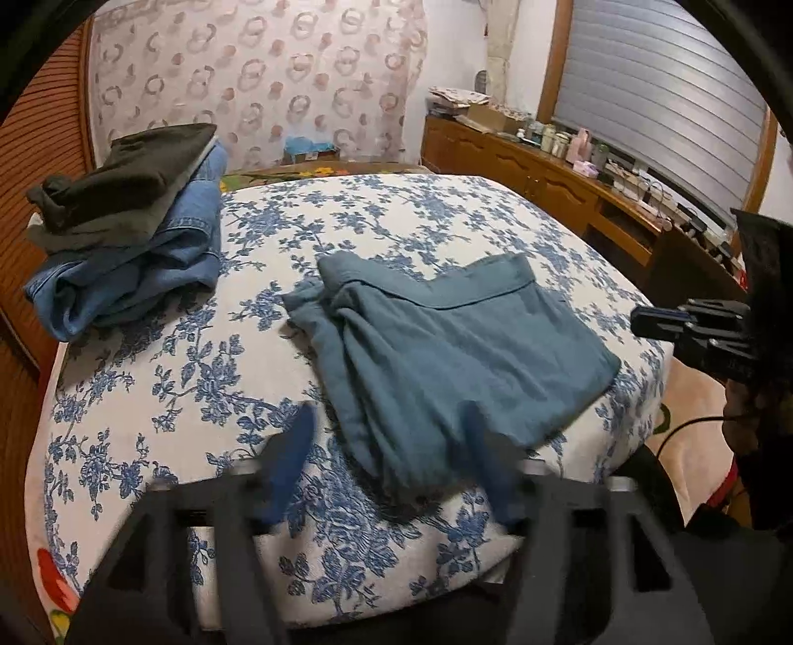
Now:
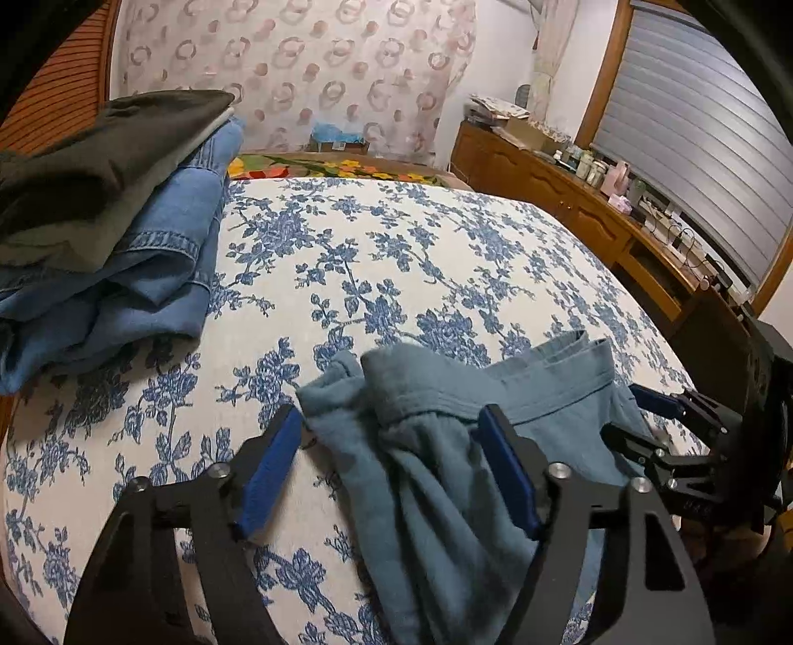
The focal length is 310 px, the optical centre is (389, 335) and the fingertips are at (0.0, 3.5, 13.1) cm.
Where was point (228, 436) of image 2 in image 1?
[238, 338]
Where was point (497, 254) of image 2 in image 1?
[439, 215]
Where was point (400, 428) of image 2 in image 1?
[339, 294]
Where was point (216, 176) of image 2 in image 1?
[215, 184]
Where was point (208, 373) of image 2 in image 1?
[223, 307]
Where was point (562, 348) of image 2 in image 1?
[483, 264]
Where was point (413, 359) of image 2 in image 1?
[346, 259]
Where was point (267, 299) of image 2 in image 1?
[260, 262]
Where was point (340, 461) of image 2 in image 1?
[309, 330]
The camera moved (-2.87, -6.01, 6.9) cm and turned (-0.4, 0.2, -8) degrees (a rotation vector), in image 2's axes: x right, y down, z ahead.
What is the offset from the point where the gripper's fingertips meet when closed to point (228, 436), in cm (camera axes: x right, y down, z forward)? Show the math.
Same point in image 1: (238, 338)
Lens distortion: too large to triangulate
Depth ≈ 12.3 cm
Right of the camera ≈ -7.4 cm
Down from the camera ≈ 4.7 cm
From the fingertips = (right, down, depth) - fingertips = (-7.4, 4.7, 12.3) - (0.0, 3.5, 13.1) = (-7.4, 1.2, -0.8) cm
Between the fingers? no
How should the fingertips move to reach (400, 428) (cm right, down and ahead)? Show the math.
Same point in image 1: (339, 294)
Lens distortion: small
With the camera's turn undone = (339, 294) rotated by (0.4, -0.2, 8) degrees = (344, 285)
Shift in y = 285 - 428 = -143 px
Pixels from centre = 285 - 335 = -50 px
Depth = (focal length · move down - pixels from centre · move ahead) / shift = (310 · (-6.01) - (-50) · 6.9) / (-143) = (-1863.1 - (-345)) / (-143) = -1518.1 / (-143) = 10.6 cm
Right of the camera = (x - centre x) · depth / focal length = (400 - 389) · 10.6 / 310 = 0.4 cm
Down from the camera = (y - centre y) · depth / focal length = (428 - 335) · 10.6 / 310 = 3.2 cm
From the fingertips = (right, down, depth) - fingertips = (0.4, 3.2, 10.6) - (0.0, 3.5, 13.1) = (0.4, -0.3, -2.5) cm
Between the fingers? yes
